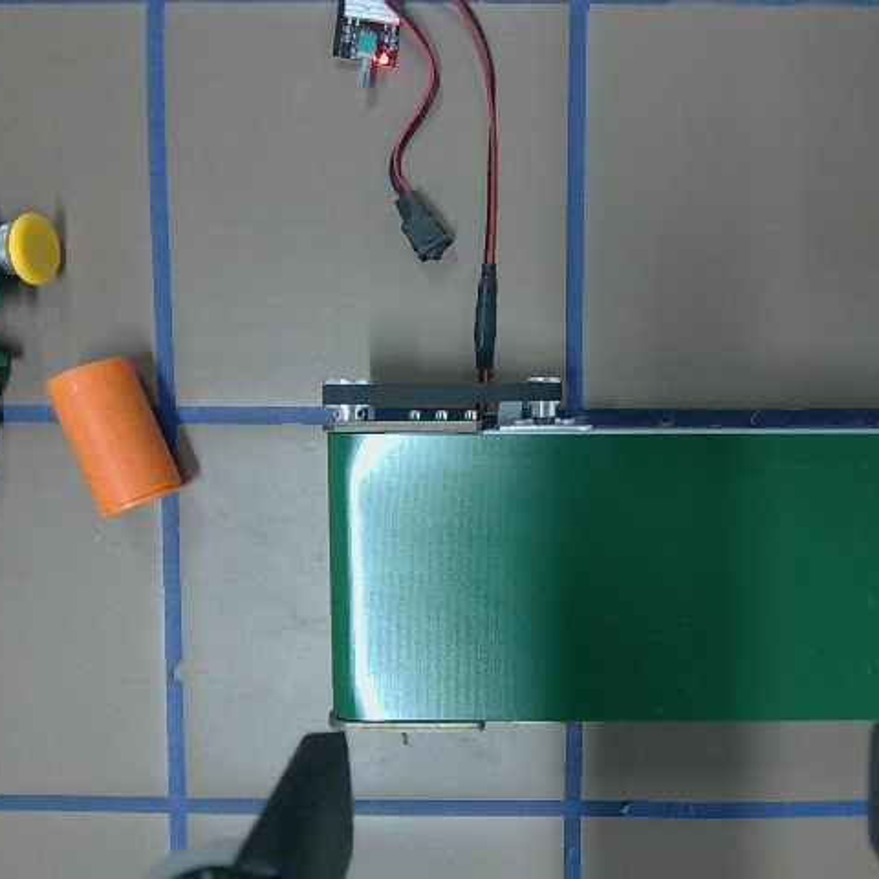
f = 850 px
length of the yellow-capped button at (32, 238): 4cm.
